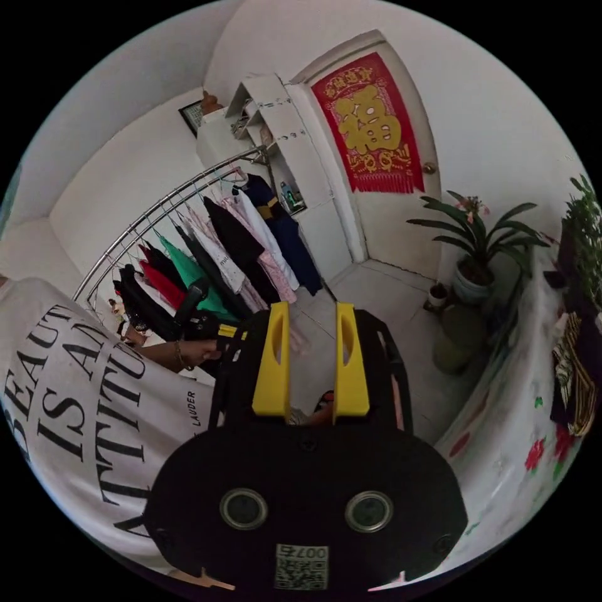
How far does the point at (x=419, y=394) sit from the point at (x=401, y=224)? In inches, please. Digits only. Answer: 45.1
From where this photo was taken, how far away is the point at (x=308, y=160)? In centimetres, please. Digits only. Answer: 110.7
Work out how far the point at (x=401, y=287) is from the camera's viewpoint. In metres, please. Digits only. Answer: 1.292
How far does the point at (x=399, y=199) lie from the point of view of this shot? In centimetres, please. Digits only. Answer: 98.1
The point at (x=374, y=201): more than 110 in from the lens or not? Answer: no
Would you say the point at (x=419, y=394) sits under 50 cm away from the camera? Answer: no
